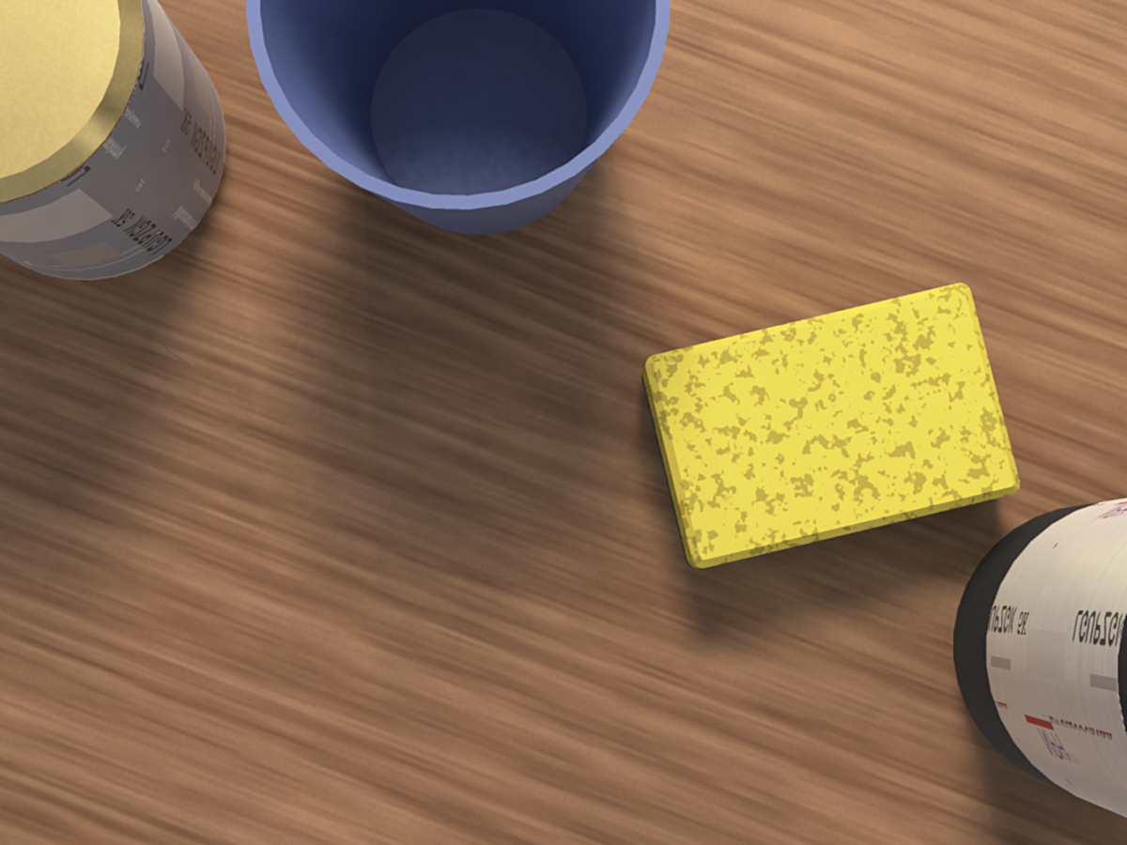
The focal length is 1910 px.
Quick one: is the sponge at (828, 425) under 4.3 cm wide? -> no
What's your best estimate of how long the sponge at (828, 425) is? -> That's around 8.6 cm.
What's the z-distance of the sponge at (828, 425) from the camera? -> Around 48.1 cm.
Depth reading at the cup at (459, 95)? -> 51.3 cm or so.
